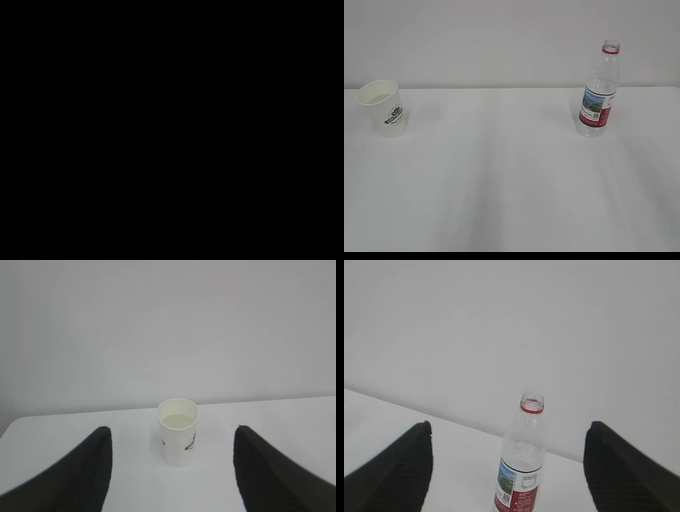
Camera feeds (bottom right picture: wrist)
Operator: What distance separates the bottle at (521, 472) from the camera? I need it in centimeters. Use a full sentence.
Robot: Measured from the camera, the bottle at (521, 472) is 39.7 cm away.
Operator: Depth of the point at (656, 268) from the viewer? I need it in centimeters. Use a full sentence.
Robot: The image puts the point at (656, 268) at a depth of 44.1 cm.
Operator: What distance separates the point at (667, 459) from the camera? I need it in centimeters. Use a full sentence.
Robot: The point at (667, 459) sits 56.2 cm from the camera.
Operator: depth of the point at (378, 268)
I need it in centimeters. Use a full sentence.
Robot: The point at (378, 268) is at a depth of 58.3 cm.
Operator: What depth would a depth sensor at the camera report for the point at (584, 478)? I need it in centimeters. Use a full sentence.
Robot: The depth of the point at (584, 478) is 56.9 cm.
